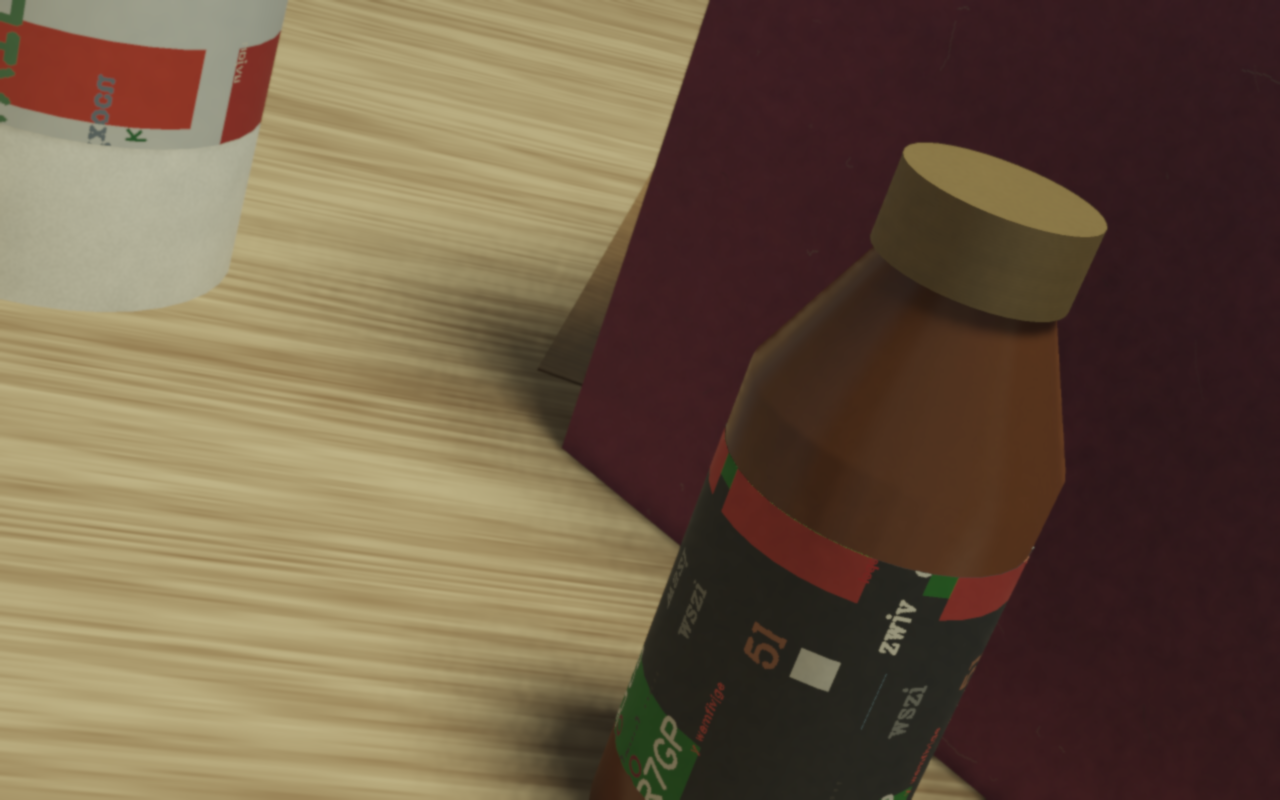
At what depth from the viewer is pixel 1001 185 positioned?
237mm

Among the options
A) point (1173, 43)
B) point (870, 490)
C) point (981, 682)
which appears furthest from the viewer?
point (981, 682)

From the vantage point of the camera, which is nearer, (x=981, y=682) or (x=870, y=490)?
(x=870, y=490)

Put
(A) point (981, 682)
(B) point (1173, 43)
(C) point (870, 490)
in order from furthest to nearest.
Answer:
1. (A) point (981, 682)
2. (B) point (1173, 43)
3. (C) point (870, 490)

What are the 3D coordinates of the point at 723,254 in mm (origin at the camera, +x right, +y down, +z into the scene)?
(17, -30, 348)

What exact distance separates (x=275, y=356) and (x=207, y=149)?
49 mm

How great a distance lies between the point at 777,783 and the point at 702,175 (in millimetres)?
142

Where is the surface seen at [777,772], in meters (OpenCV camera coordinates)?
(0.020, 0.055, 0.251)

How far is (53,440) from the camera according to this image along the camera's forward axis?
330 millimetres

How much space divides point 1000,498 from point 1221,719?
0.080 m

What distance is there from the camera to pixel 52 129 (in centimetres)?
35.5

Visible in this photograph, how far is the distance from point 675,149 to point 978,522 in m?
0.144

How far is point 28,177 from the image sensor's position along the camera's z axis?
36.0 centimetres

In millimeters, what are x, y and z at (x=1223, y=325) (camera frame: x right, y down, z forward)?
(95, -12, 276)

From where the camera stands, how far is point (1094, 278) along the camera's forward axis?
0.954ft

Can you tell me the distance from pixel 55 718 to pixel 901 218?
0.150m

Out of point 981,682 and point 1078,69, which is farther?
point 981,682

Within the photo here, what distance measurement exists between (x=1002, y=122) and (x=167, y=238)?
0.189m

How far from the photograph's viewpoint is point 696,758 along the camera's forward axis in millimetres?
257

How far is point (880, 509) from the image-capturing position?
232 millimetres

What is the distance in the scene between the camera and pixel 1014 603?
0.309 meters

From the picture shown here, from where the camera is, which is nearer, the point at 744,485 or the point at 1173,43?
the point at 744,485

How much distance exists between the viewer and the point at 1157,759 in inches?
11.53
